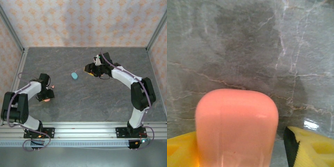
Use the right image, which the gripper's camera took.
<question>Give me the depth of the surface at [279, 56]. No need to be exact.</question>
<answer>roughly 3 inches</answer>
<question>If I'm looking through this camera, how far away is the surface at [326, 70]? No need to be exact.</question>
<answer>roughly 3 inches</answer>
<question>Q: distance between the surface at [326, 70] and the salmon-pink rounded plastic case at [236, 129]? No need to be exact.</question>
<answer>roughly 2 inches</answer>
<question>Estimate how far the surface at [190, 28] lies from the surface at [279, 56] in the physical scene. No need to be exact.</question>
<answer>roughly 2 inches</answer>
